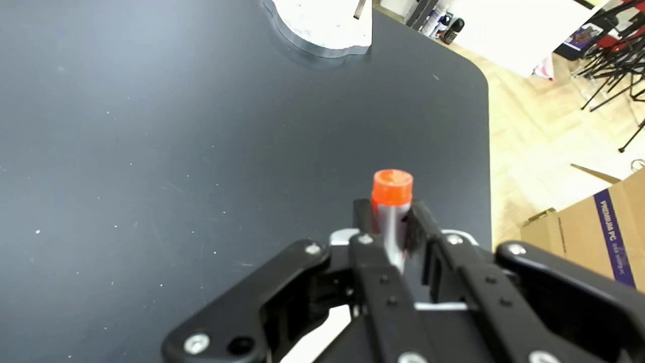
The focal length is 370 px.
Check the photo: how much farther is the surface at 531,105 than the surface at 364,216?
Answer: 211.7 cm
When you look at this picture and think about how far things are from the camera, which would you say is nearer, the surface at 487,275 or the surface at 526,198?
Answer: The surface at 487,275
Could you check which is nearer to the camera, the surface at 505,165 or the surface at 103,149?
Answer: The surface at 103,149
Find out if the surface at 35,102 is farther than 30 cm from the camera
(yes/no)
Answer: Yes
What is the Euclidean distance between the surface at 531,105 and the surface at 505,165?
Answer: 64.9 cm
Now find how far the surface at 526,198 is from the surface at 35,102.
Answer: 192.9 cm
